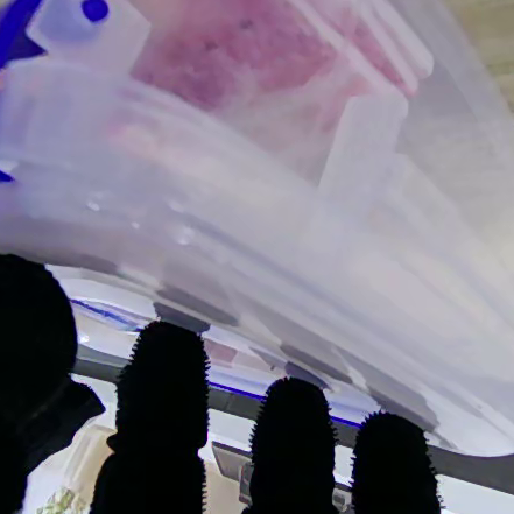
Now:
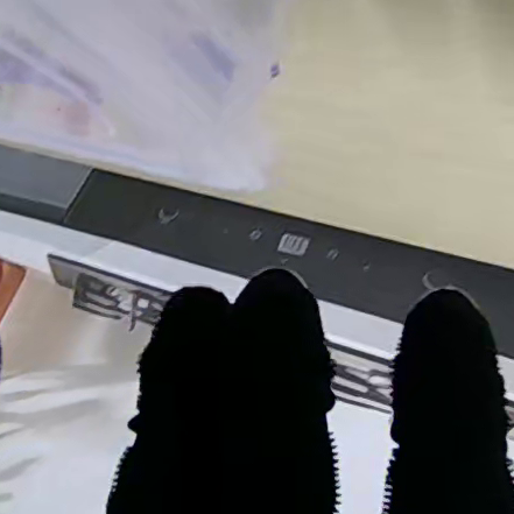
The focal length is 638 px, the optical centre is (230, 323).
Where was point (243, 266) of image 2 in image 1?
hidden
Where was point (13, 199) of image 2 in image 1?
hidden
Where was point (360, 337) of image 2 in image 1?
out of view
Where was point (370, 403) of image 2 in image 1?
out of view
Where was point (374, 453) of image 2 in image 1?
out of view
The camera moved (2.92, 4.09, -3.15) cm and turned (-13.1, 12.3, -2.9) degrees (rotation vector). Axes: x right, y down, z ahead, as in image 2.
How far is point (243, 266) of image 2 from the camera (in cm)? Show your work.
Same point in image 1: hidden, so can't triangulate
Depth: about 56.9 cm
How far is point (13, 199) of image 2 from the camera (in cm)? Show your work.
Same point in image 1: hidden, so can't triangulate
Depth: about 69.2 cm
